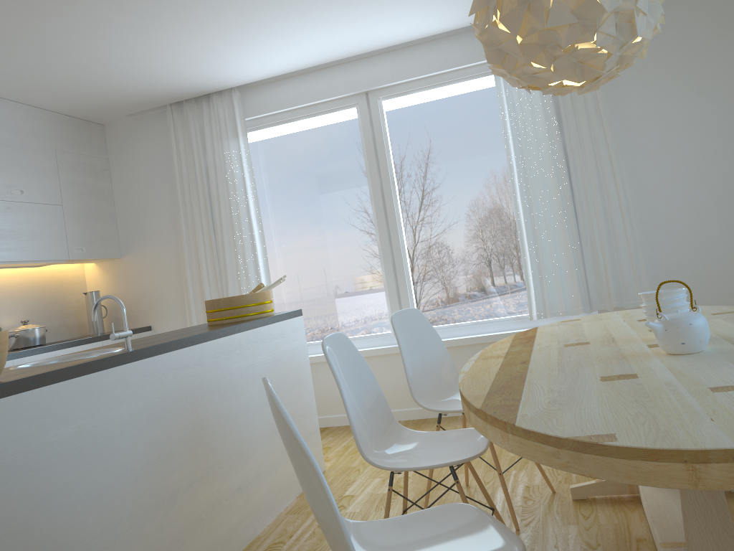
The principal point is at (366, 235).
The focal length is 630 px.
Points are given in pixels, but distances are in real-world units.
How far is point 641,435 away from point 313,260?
3.93 m

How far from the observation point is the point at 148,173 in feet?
17.4

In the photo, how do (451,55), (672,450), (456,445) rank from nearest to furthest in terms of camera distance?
(672,450) < (456,445) < (451,55)

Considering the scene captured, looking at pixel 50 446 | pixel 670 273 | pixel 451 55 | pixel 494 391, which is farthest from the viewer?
pixel 451 55

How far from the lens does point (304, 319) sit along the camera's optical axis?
498 cm

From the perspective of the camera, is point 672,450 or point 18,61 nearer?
point 672,450

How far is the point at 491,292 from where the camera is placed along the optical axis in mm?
4567

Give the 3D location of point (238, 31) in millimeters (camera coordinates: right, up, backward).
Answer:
(-798, 1266, -3936)

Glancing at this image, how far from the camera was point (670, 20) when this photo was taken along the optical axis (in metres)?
4.17

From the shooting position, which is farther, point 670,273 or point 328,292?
point 328,292

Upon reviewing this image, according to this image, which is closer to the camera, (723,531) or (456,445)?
(723,531)

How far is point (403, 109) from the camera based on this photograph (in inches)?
188

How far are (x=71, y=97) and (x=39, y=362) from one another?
2.76 meters

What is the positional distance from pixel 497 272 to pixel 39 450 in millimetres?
3335

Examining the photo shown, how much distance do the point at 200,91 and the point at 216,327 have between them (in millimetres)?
2501

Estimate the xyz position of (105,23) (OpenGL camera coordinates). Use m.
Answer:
(-1.47, 1.19, -3.55)

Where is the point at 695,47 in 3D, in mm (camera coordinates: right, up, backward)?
(2136, 1219, -4123)

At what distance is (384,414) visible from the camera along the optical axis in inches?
93.8

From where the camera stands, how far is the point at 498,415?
1.45 meters

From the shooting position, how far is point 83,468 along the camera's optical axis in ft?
6.45

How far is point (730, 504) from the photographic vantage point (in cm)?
245

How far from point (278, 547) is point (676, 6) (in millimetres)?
3990

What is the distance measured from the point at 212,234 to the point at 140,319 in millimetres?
1014
